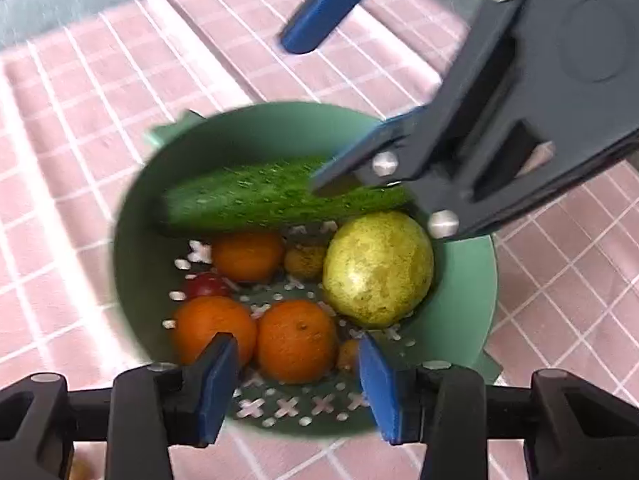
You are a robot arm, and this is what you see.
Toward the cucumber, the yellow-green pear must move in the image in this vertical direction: up.
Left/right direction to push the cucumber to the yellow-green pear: right.
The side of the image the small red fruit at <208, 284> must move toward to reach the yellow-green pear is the right.
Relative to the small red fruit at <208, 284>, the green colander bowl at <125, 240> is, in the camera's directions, 3 centimeters left, 3 centimeters up and 5 centimeters back.
